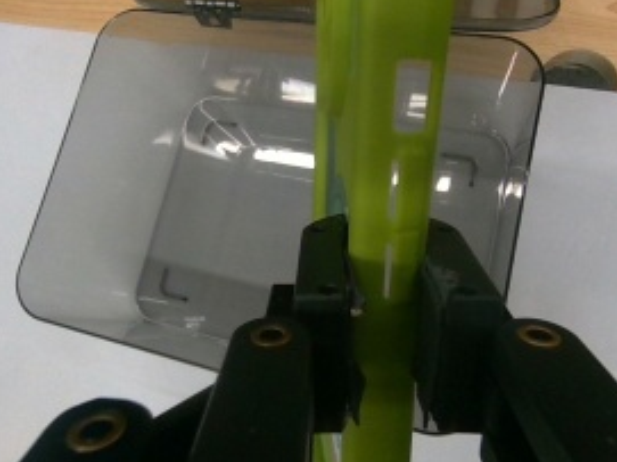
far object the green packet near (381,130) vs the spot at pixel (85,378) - The spot at pixel (85,378).
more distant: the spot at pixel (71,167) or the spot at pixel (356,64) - The spot at pixel (71,167).
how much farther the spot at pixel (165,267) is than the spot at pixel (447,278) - 262 mm.
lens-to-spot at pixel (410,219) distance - 83 mm.
